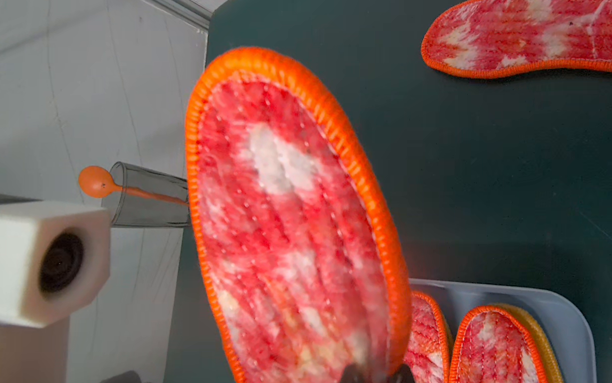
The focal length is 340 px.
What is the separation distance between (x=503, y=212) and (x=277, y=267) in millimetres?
215

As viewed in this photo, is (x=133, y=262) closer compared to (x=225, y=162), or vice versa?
(x=225, y=162)

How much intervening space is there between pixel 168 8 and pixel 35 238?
2.379ft

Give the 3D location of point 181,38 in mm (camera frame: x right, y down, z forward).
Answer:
(-234, -280, 725)

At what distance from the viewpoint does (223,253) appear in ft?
0.401

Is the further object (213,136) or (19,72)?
(19,72)

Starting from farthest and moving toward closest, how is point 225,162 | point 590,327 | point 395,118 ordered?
point 395,118
point 590,327
point 225,162

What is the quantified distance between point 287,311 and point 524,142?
23.5 centimetres

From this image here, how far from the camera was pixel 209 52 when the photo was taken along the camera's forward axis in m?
0.718

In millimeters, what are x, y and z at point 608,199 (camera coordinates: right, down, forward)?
(203, 5, 194)

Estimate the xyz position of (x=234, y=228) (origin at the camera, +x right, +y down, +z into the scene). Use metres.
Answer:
(-0.022, 0.011, 0.117)

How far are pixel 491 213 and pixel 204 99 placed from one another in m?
0.232

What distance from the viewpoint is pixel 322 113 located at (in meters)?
0.086

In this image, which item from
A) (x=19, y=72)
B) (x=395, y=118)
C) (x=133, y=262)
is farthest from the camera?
(x=133, y=262)

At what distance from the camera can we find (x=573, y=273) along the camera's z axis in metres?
0.201

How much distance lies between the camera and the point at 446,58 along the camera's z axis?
0.296m

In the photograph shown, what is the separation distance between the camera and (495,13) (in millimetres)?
271

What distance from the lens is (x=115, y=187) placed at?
1.677 feet

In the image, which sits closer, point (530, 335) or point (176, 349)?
point (530, 335)

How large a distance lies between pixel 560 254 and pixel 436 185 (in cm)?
11.3

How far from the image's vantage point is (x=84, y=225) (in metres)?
0.103

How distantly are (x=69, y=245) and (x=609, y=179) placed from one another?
283mm

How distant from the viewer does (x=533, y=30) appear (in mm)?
244
